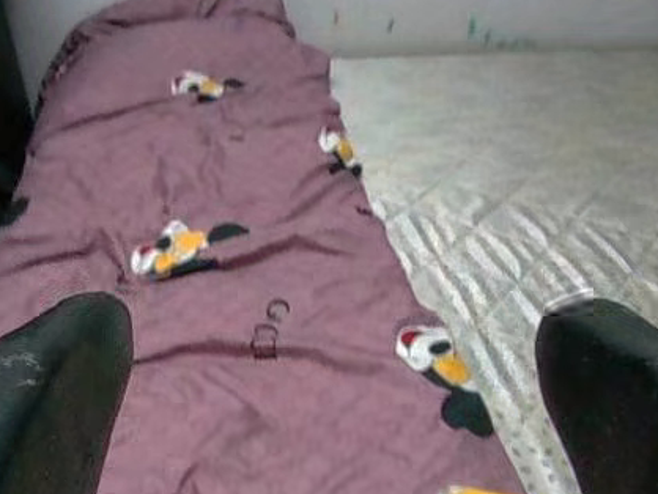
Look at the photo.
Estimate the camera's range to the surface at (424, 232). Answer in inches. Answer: About 31.9 inches.
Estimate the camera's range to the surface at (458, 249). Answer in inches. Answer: About 30.7 inches.
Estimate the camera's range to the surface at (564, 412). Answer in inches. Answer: About 3.7 inches.
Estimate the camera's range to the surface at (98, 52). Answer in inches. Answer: About 45.5 inches.
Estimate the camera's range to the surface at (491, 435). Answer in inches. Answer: About 20.6 inches.
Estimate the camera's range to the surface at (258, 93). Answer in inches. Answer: About 43.7 inches.
